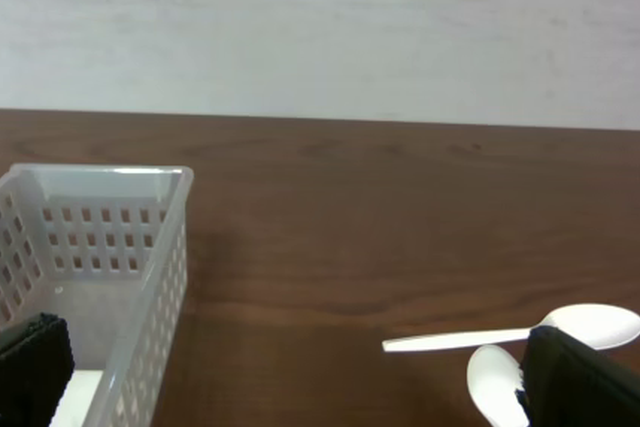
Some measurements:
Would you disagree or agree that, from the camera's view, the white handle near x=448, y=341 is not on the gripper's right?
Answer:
Disagree.
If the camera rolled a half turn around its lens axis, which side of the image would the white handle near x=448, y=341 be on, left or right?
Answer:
Left.
